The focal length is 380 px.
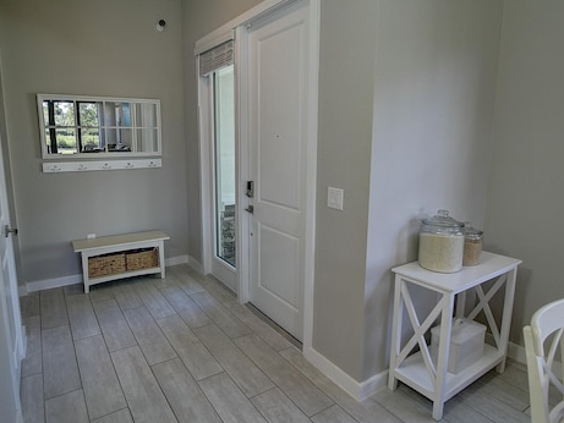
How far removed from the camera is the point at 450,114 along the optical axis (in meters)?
2.27

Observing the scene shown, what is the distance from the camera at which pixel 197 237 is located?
13.3 feet

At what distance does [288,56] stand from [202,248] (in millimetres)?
2236

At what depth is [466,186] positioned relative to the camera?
2.51 meters

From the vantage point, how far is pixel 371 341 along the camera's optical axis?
217 cm

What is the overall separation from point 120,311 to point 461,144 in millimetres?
2891

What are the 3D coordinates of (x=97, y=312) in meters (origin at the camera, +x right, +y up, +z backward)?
(-1.57, -0.86, -3.12)

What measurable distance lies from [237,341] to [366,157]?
1.64 m

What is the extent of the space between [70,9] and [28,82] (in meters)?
0.78

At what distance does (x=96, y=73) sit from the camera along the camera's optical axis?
3471 mm

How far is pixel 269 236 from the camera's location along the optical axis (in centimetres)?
295

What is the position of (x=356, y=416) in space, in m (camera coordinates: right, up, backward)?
(0.39, -1.09, -2.06)

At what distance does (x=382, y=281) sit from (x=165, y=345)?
160 cm

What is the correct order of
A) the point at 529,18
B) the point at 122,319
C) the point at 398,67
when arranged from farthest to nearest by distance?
the point at 122,319 → the point at 529,18 → the point at 398,67

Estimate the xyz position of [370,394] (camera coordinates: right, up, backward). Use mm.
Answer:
(500, -1050, -2221)

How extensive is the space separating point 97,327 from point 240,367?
126 centimetres

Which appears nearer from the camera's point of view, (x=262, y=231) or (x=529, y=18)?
(x=529, y=18)

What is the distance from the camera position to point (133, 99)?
3666mm

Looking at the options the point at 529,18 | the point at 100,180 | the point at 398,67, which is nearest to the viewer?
the point at 398,67

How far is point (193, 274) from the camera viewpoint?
13.1 ft

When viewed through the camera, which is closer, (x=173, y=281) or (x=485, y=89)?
(x=485, y=89)

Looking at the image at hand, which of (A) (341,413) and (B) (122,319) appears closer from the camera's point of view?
(A) (341,413)

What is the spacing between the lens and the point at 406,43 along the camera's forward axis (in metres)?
1.96
